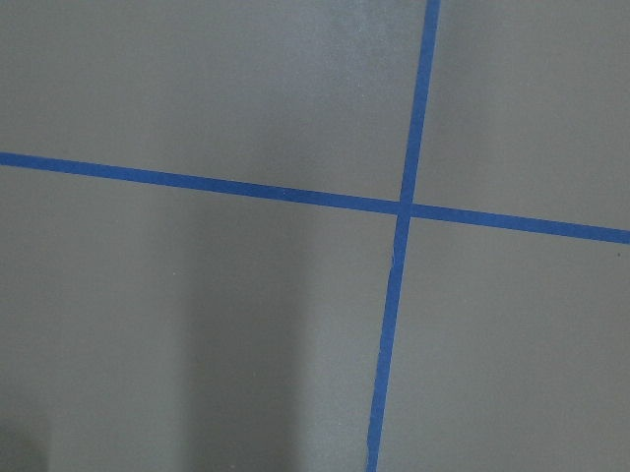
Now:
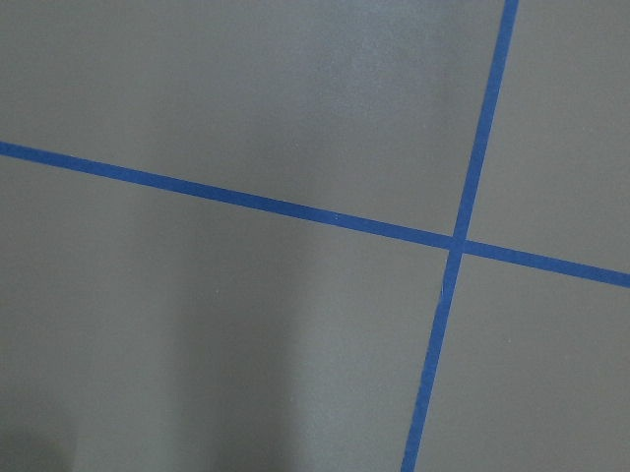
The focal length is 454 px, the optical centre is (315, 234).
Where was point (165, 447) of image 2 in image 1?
[137, 431]
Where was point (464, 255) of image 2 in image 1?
[411, 218]
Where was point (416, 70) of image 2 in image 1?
[350, 42]
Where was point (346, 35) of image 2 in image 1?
[280, 15]
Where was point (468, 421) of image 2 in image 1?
[431, 384]
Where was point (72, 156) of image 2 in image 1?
[28, 155]
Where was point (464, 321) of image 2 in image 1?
[418, 284]
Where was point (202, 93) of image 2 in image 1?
[146, 84]
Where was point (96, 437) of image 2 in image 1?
[70, 424]
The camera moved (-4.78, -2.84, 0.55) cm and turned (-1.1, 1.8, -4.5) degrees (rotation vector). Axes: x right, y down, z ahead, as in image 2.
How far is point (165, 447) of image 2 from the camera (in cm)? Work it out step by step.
In image 1: (137, 431)
Lens distortion: small
With the camera's turn undone = (137, 431) rotated by (1.1, -1.8, 4.5) degrees = (107, 408)
Parallax in x = 107 - 165 = -58 px
Pixels from centre = 107 - 315 = -208 px
Depth = (focal length * move right - pixels from centre * move ahead) / parallax = (454 * (-4.78) - (-208) * 0.55) / (-58) = (-2170.12 - (-114.4)) / (-58) = -2055.72 / (-58) = 35.4 cm
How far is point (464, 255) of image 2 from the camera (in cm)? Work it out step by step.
In image 1: (411, 218)
Lens distortion: small
With the camera's turn undone = (411, 218) rotated by (1.1, -1.8, 4.5) degrees = (398, 216)
Parallax in x = 398 - 464 = -66 px
Pixels from centre = 398 - 315 = 83 px
Depth = (focal length * move right - pixels from centre * move ahead) / parallax = (454 * (-4.78) - 83 * 0.55) / (-66) = (-2170.12 - 45.65) / (-66) = -2215.77 / (-66) = 33.6 cm
